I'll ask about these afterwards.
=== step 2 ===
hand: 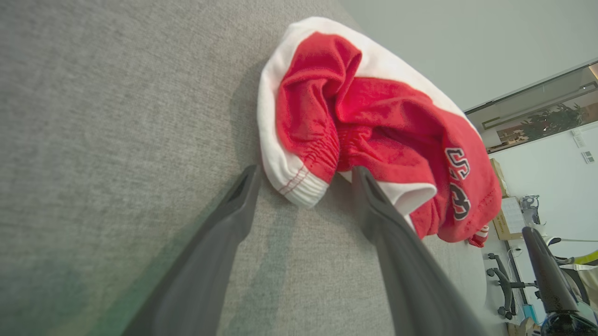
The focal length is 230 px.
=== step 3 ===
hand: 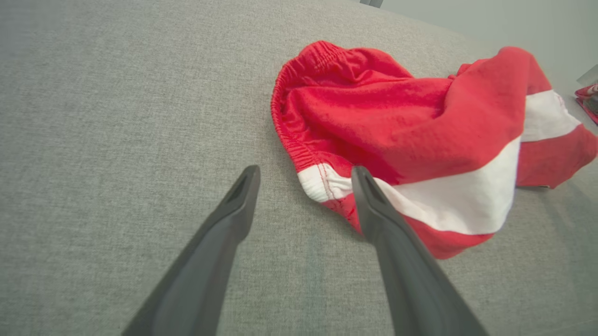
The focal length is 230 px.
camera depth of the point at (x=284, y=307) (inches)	5.0
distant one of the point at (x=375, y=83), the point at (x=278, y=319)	point at (x=375, y=83)
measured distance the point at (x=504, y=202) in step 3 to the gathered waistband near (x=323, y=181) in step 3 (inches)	3.9
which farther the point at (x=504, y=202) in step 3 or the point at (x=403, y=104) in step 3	point at (x=403, y=104) in step 3
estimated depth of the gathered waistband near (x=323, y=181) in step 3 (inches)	5.4
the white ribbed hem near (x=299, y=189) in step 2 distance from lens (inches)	3.9
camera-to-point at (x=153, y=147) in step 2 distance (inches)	3.4
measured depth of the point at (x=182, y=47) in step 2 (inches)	4.1
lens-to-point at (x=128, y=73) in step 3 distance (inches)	6.7
